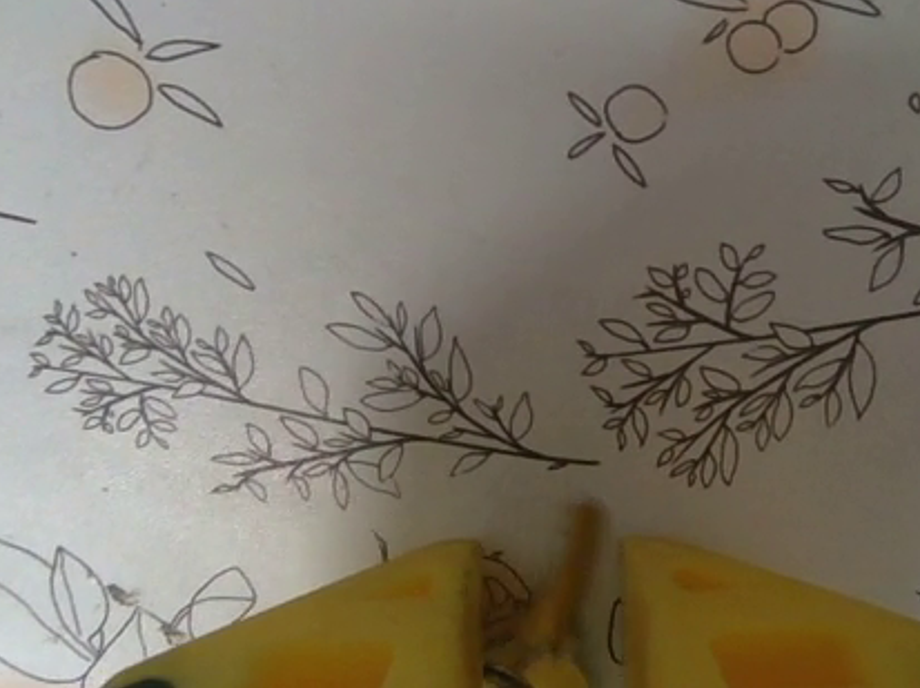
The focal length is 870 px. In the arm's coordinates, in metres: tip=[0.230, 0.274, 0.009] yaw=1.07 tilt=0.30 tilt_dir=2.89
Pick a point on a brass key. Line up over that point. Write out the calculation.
Brass key: at (571, 571)
Going straight down, the gripper lands at: (552, 577)
Gap right in the picture ≈ 0.002 m
Gap up in the picture ≈ 0.001 m
Picture right, in the arm's axes = (cos(yaw), sin(yaw)) = (cos(1.07), sin(1.07)) = (0.480, 0.877)
Picture up, in the arm's axes = (-sin(yaw), cos(yaw)) = (-0.877, 0.480)
Move = gap right × picture right + gap up × picture up = 0.002 × (0.480, 0.877) + 0.001 × (-0.877, 0.480) = (0.000, 0.002) m
New position = tip + move = (0.230, 0.274) + (0.000, 0.002) = (0.230, 0.276) m
Length of the move = √(0.000² + 0.002²) = 0.002 m
Lined up before moving (within 0.02 m)? 0.002 < 0.02, so yes
